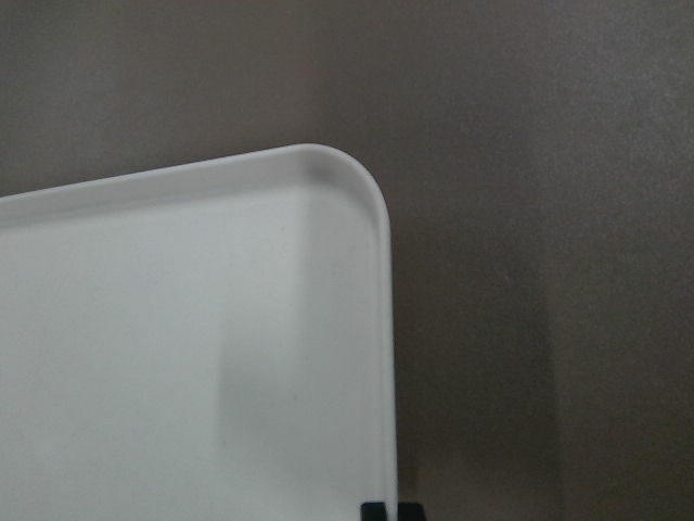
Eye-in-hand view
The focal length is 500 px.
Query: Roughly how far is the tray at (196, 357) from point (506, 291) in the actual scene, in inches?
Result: 5.1
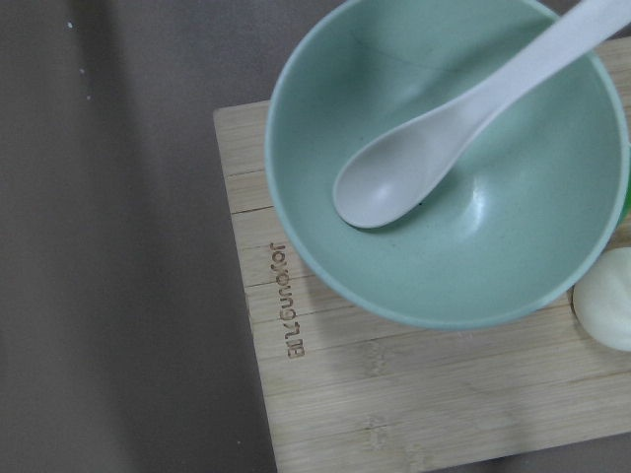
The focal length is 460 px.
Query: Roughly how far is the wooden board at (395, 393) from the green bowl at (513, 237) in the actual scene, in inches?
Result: 5.0
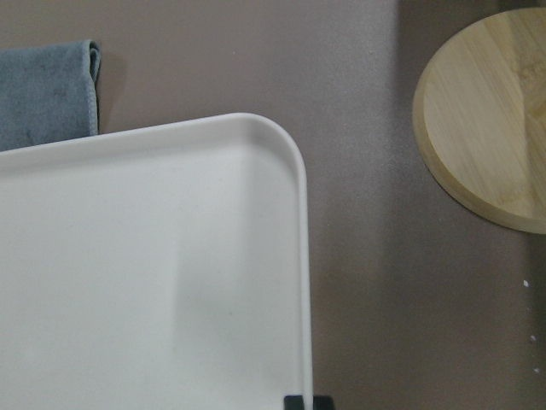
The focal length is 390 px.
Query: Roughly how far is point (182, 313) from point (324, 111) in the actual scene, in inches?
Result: 6.5
